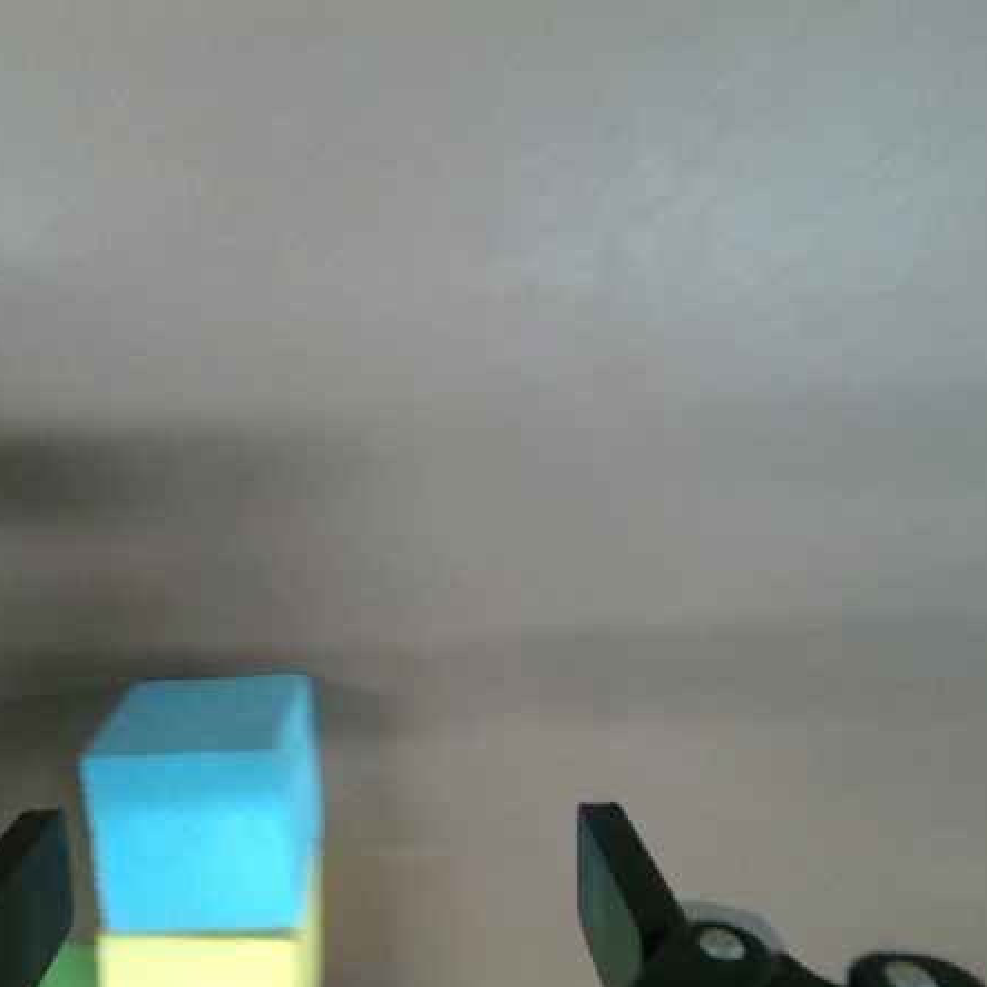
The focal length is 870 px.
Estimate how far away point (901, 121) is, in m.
0.270
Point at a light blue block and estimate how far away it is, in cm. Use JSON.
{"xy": [203, 794], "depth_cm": 24.5}
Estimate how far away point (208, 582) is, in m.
0.301
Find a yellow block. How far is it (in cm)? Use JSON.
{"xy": [168, 983], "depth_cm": 25.4}
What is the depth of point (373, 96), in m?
0.272
